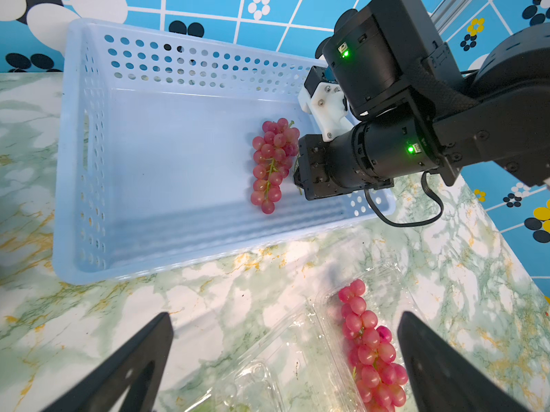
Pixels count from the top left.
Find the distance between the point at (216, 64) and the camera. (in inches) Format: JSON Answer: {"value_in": 12.6}
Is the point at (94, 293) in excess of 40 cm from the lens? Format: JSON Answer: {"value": false}
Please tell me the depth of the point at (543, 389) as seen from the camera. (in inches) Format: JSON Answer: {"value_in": 15.1}
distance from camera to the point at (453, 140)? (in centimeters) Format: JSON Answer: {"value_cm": 13.6}
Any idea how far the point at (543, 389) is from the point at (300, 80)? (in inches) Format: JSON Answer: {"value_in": 24.8}
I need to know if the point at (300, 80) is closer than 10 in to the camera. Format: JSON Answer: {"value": false}
